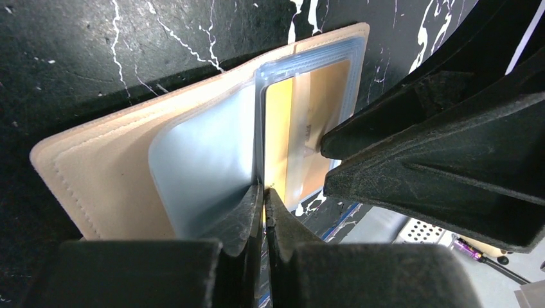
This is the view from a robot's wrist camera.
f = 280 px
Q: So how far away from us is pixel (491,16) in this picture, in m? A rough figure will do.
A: 0.12 metres
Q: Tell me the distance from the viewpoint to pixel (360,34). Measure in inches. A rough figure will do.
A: 6 inches
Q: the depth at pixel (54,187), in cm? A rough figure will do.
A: 8 centimetres
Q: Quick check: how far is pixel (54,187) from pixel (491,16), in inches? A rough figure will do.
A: 7 inches
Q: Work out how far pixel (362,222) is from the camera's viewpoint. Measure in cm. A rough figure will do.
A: 38 centimetres
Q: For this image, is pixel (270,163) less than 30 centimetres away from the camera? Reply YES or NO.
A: YES
